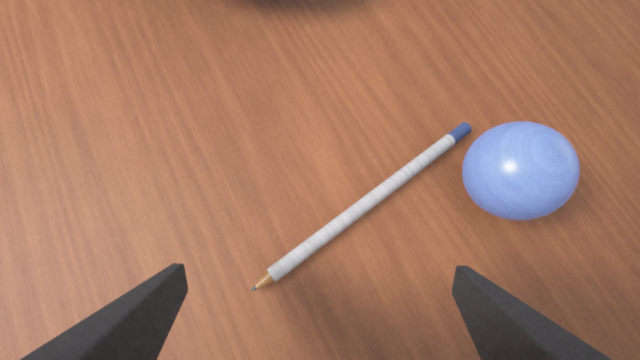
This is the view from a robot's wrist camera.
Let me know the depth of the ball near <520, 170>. From the viewpoint of this photo, the ball near <520, 170> is 5.1in away.
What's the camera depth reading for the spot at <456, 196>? The depth of the spot at <456, 196> is 6.7in.
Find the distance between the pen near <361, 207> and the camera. The camera is separated from the pen near <361, 207> by 6.2in.
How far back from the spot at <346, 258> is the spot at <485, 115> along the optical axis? The depth of the spot at <485, 115> exceeds that of the spot at <346, 258> by 1.3in.
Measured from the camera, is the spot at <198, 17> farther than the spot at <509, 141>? Yes.
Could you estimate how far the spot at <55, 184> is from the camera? In this image, the depth of the spot at <55, 184> is roughly 6.1in.
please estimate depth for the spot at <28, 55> The spot at <28, 55> sits 7.0in from the camera.
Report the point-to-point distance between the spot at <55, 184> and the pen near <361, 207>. The distance from the spot at <55, 184> to the pen near <361, 207> is 6.1in.
